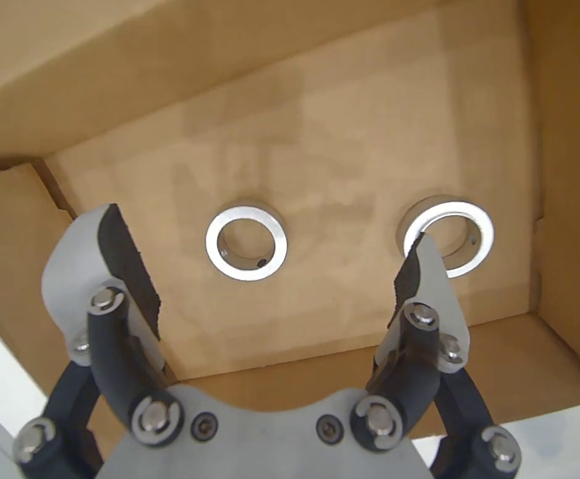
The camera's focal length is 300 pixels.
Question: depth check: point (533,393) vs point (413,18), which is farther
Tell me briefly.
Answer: Looks like point (533,393).

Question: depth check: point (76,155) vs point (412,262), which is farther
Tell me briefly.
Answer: Looks like point (76,155).

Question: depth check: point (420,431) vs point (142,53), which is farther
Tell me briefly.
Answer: Looks like point (420,431).

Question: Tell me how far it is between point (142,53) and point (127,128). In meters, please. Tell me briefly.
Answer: ~0.067 m

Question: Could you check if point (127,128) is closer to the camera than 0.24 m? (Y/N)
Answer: Y.

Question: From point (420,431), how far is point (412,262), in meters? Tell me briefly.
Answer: Around 0.122 m.

